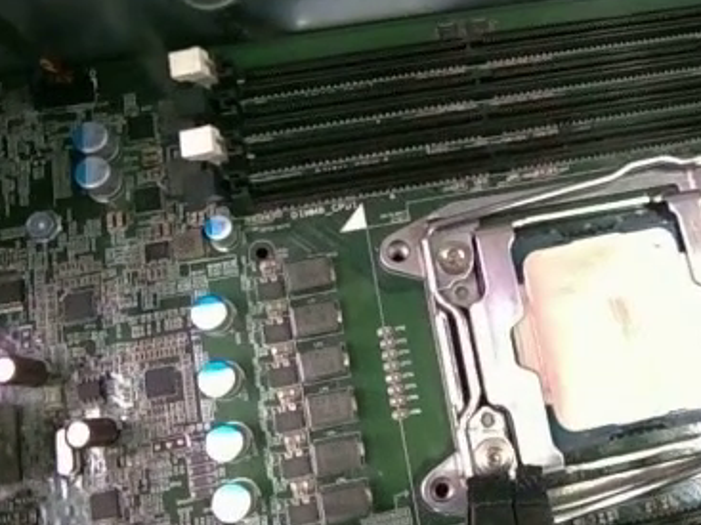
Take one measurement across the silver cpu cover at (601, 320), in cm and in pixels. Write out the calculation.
Physical size ≈ 7.5 cm
Endpoints: (571, 184), (641, 495)
Apparent size = √((641 - 571)² + (495 - 184)²) = 319 px
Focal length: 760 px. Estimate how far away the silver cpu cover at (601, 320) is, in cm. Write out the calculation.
Depth = focal length · physical size / apparent size = 760 · 7.5 / 319 = 17.9 cm
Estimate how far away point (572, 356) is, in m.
0.174
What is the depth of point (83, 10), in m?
0.172
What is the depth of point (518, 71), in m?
0.198
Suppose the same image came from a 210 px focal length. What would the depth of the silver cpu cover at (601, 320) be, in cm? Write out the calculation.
Depth = focal length · physical size / apparent size = 210 · 7.5 / 319 = 4.9 cm
